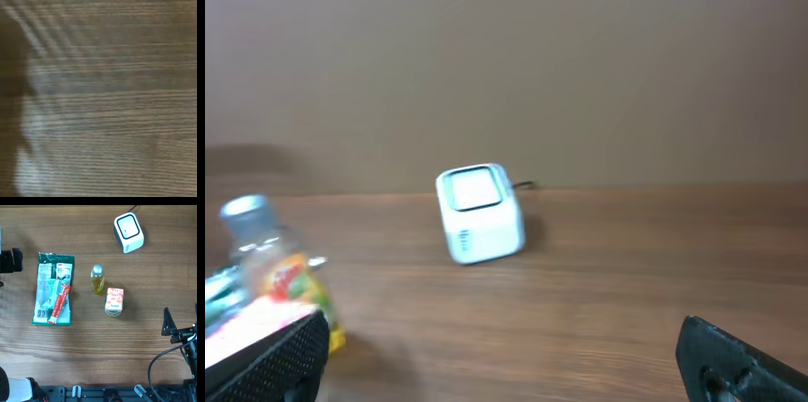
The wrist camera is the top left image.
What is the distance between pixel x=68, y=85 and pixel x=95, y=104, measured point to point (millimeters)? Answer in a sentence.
The distance from pixel x=68, y=85 to pixel x=95, y=104 is 24 millimeters.
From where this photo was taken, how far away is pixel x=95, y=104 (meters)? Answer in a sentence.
Looking through the camera, pixel x=95, y=104 is about 0.295 meters away.
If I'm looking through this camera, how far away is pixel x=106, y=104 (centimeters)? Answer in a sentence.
From the lens, pixel x=106, y=104 is about 29.4 centimeters away.
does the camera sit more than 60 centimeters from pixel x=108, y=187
no
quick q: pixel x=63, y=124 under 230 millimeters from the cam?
no
